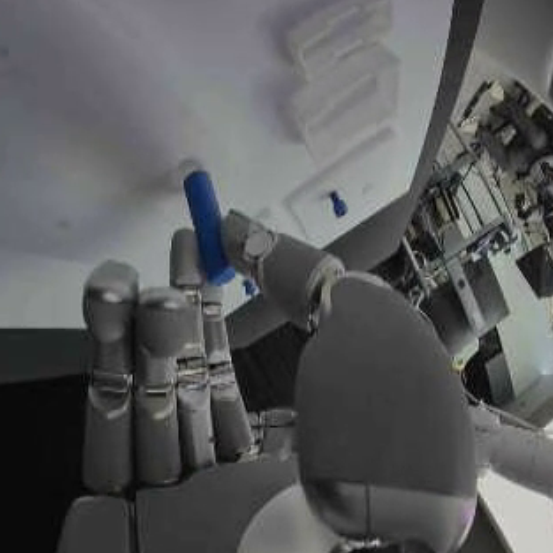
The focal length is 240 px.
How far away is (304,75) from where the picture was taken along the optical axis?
0.12 meters

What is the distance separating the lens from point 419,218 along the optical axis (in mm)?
1182

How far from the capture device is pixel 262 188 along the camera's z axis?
0.18 metres

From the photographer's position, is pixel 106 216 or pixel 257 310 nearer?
pixel 106 216

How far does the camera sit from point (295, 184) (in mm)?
200

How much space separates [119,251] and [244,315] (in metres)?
0.34

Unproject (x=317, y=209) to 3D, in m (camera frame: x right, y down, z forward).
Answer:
(0.042, -0.056, 0.243)

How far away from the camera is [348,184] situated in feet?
0.75

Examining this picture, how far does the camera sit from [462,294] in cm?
108.9

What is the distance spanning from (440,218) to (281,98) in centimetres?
153.4

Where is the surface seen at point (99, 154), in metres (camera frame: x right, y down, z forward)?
(-0.086, -0.052, 0.094)

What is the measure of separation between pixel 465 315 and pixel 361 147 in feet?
4.67

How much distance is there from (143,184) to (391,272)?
4.905 feet

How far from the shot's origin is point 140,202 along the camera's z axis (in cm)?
13.3

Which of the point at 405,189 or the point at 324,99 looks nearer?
the point at 324,99

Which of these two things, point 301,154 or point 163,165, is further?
point 301,154

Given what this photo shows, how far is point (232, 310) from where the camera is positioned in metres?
0.40
